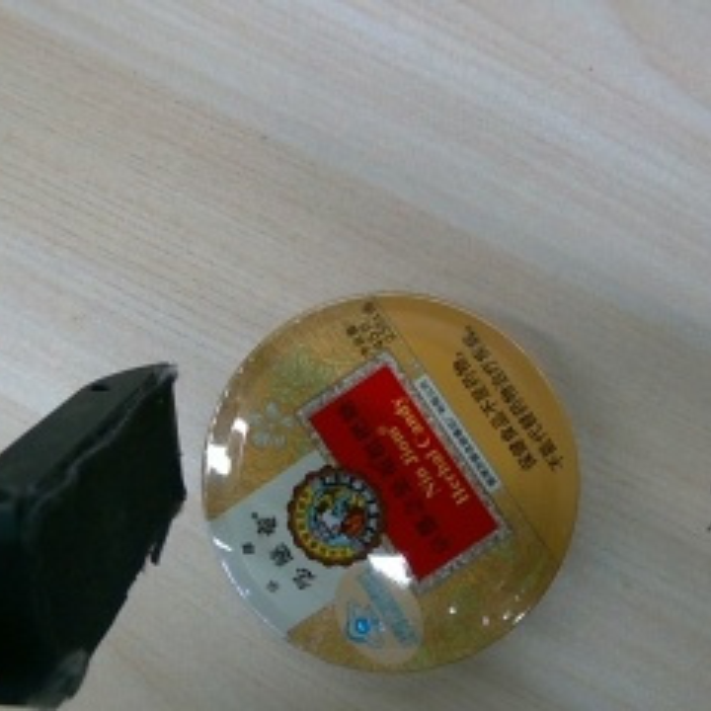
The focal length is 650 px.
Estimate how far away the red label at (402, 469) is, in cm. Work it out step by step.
Actual size ≈ 3.8 cm
Edges: (346, 389), (461, 555)
Size in pixels = √((461 - 346)² + (555 - 389)²) = 202 px
Distance = focal length × actual size / size in pixels = 650 × 3.8 / 202 = 12.2 cm
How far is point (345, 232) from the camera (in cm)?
14.6
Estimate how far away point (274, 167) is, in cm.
14.8
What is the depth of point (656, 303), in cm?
14.2
